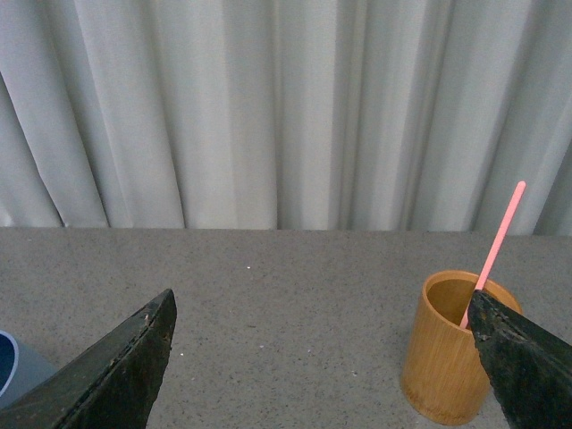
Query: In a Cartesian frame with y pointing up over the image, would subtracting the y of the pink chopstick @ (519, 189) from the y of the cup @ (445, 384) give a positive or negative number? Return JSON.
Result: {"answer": "negative"}
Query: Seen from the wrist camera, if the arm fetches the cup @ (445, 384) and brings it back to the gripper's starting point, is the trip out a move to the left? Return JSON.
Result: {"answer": "no"}
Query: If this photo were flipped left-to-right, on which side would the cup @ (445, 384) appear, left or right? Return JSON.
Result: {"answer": "left"}
